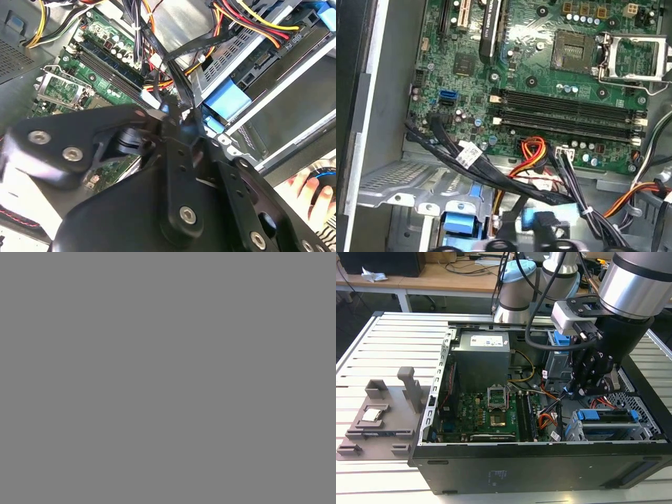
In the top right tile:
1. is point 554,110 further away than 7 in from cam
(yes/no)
yes
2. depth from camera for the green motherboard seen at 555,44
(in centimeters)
31.2 cm
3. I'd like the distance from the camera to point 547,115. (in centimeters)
31.4 cm
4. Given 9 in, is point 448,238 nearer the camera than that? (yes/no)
yes
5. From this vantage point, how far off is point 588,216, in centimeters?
26.0 cm
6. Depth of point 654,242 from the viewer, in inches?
10.0 in
